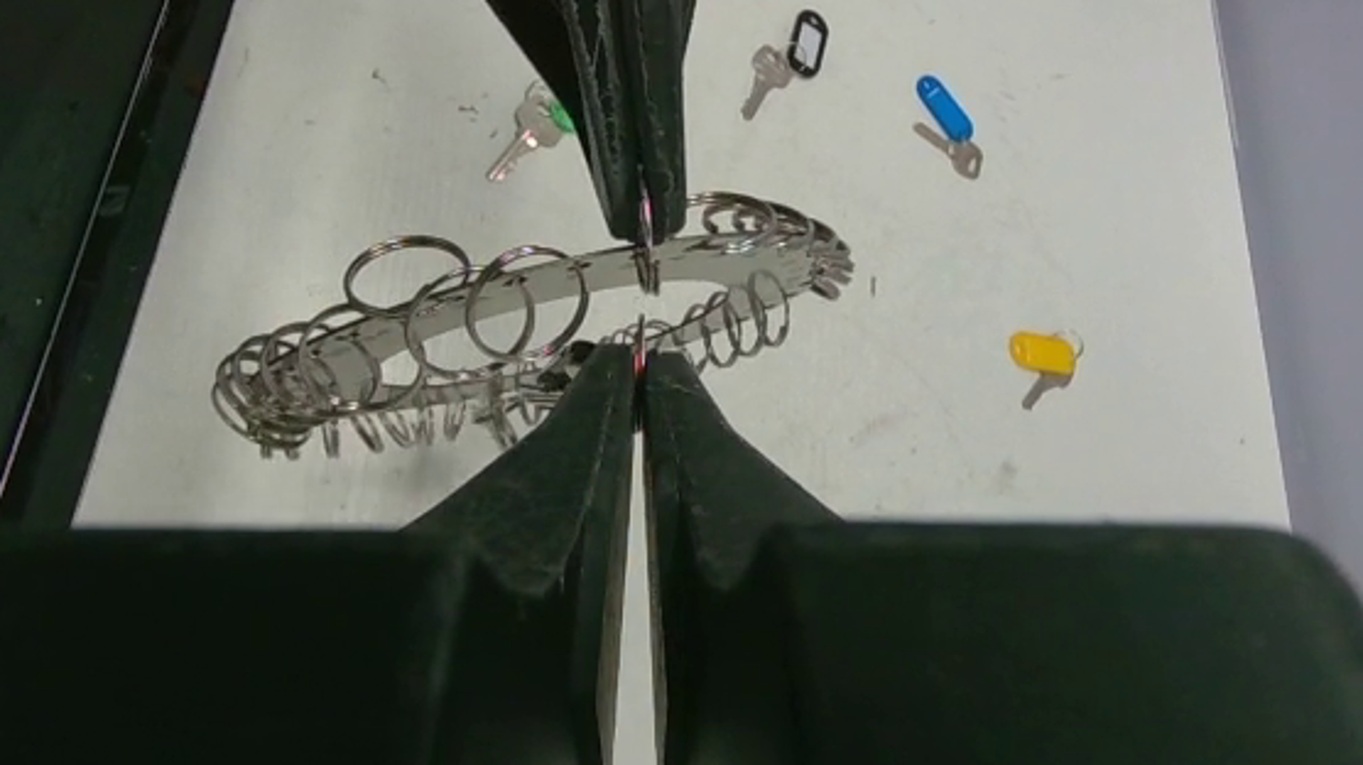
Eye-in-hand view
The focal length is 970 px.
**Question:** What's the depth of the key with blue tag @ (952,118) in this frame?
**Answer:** ~598 millimetres

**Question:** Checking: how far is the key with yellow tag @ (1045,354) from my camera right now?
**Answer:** ~575 millimetres

